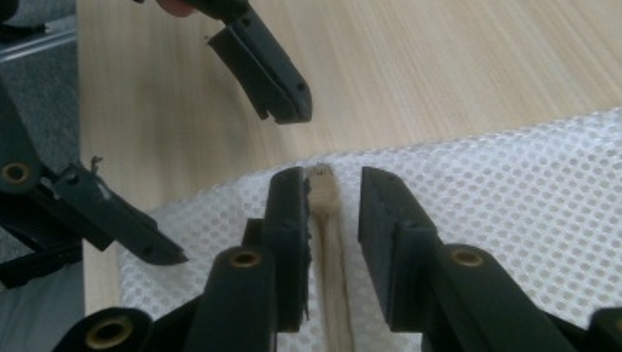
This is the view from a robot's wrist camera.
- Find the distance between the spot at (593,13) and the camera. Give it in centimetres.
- 15.9 centimetres.
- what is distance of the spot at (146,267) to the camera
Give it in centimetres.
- 13.8 centimetres.
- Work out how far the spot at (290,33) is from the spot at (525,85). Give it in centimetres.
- 10.2 centimetres.
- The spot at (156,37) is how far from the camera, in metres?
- 0.181 metres.
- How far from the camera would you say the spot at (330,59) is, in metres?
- 0.166 metres.
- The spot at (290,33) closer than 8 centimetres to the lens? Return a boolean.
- False
